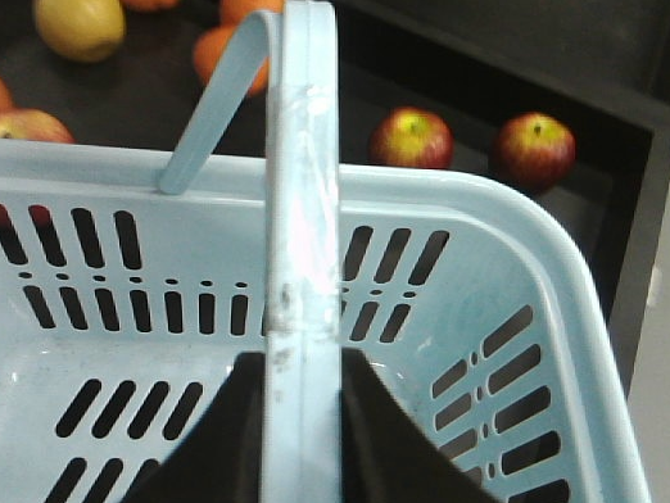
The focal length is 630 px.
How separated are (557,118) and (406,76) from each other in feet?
0.53

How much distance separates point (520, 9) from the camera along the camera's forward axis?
832 millimetres

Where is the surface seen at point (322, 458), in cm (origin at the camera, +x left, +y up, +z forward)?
(0.2, -3.1, 9.6)

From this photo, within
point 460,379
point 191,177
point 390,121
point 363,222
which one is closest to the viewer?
point 191,177

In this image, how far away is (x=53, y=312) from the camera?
1.048 ft

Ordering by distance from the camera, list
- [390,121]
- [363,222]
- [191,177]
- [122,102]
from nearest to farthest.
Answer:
[191,177], [363,222], [390,121], [122,102]

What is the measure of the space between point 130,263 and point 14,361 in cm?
9.7

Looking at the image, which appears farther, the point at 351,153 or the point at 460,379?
the point at 351,153

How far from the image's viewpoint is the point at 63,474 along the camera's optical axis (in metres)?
0.31

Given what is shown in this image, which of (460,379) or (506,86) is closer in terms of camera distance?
(460,379)

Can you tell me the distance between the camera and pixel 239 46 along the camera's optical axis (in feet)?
0.53

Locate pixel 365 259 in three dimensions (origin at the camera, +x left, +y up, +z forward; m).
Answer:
(-0.013, -0.004, 0.280)

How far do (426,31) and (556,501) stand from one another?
1.725ft

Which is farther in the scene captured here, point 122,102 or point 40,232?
point 122,102

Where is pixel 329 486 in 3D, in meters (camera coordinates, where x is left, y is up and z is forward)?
(0.001, -0.035, 0.095)

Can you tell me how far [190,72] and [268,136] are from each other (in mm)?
592

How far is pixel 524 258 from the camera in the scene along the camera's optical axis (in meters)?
0.25

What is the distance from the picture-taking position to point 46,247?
0.919ft

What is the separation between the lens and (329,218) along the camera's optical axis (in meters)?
0.11

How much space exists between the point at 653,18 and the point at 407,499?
0.94m

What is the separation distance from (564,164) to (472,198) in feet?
1.20

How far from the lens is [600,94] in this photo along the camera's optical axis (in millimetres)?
637

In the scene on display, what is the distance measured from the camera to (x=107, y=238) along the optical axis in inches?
10.42
